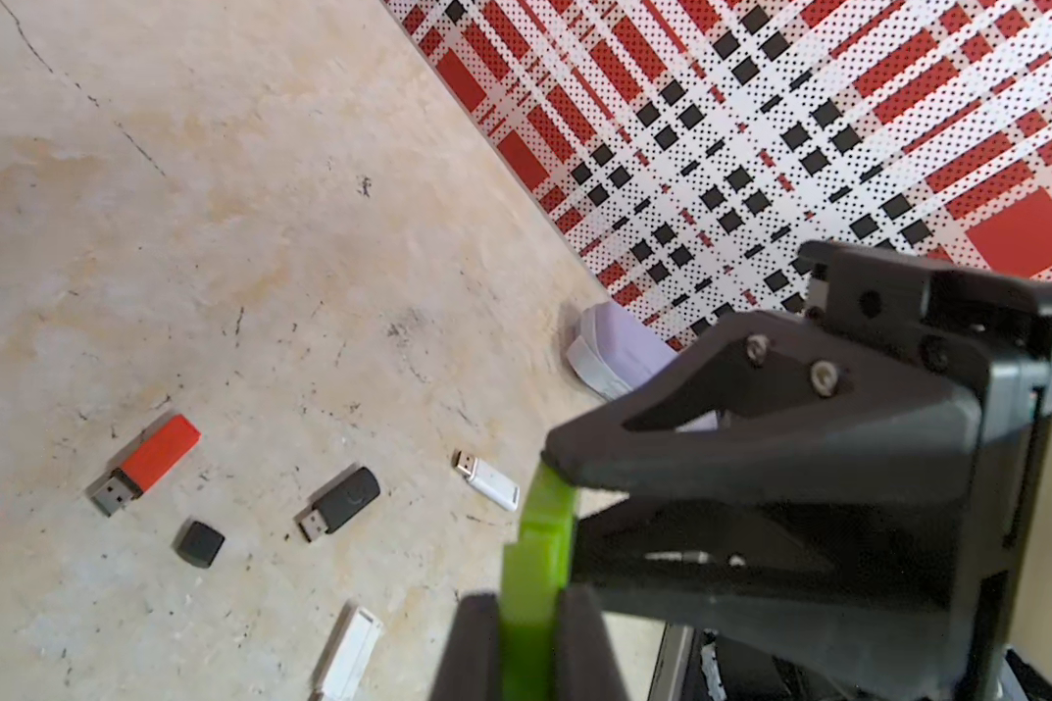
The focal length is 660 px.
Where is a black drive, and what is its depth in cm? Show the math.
Position in the image: (340, 501)
Endpoints: (300, 530), (374, 475)
Size in pixels = sqrt((374 - 300)^2 + (530 - 475)^2) = 92 px
True size: about 4.9 cm
Depth = focal length * true size / size in pixels = 660 * 4.9 / 92 = 35.2 cm
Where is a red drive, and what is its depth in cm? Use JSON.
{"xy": [146, 463], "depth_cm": 31.4}
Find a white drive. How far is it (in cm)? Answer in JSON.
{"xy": [346, 666], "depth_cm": 33.2}
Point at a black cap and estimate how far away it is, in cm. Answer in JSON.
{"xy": [201, 542], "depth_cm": 31.4}
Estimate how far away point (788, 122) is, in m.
0.66
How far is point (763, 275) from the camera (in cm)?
72.6
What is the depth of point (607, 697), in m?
0.07
